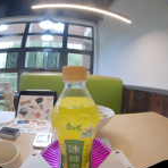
### What distance separates the paper cup at column 1, row 153 from the camera?
approximately 11.7 cm

### Guess how far the point at column 120, row 144 is from the lens.
approximately 29.0 cm

### what is distance between the wooden table at column 147, row 134 and the paper cup at column 1, row 153
approximately 55.1 cm

### Range to the white bowl at column 103, row 112?
approximately 43.4 cm

### nearer the camera? the point at column 62, row 59 or the wooden table at column 147, row 134
the wooden table at column 147, row 134

